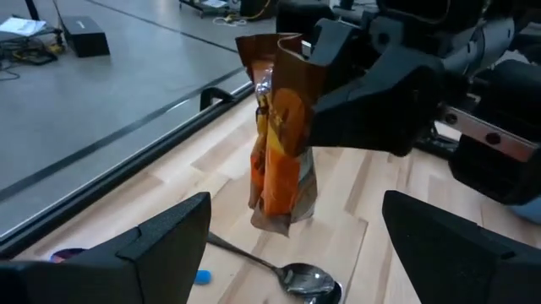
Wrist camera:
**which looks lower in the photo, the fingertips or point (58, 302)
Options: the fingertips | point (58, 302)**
point (58, 302)

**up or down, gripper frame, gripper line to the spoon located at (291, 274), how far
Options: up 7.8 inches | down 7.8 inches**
down 7.8 inches

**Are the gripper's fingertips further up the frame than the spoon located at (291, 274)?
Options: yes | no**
yes

